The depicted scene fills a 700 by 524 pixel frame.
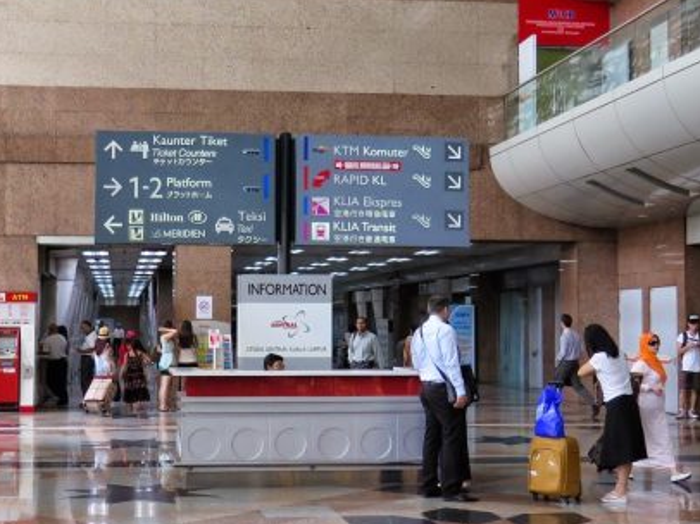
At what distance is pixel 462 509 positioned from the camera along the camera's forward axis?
9.93 meters

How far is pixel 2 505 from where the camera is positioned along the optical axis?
9735 millimetres

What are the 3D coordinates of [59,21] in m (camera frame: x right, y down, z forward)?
(-5.72, -4.74, 21.83)

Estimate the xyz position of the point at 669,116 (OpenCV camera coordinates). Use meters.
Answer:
(4.50, -2.06, 16.34)

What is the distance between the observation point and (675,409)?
2131 cm

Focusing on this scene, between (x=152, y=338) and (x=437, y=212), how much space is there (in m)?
29.6

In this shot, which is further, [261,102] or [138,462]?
[261,102]

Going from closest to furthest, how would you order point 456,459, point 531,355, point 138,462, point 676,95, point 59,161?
point 456,459 → point 138,462 → point 676,95 → point 59,161 → point 531,355

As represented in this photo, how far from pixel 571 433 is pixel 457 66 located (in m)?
8.94

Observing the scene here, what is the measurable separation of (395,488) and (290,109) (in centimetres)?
1261

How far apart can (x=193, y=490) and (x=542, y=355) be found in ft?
60.5

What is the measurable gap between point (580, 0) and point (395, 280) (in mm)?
15687

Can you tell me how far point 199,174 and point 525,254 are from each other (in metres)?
12.0

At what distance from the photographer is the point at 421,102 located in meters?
23.1

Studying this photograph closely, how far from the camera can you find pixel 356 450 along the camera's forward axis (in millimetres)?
11588

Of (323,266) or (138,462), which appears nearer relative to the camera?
(138,462)

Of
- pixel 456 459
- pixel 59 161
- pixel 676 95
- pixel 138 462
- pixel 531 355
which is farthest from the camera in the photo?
pixel 531 355

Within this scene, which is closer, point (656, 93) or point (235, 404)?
point (235, 404)

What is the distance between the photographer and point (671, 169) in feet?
58.4

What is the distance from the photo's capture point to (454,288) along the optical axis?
34.4 metres

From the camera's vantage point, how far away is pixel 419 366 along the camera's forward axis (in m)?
10.9

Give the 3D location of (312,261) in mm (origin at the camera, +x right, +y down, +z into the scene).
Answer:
(-1020, -22, 30433)

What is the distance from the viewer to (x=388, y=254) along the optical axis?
93.0 feet
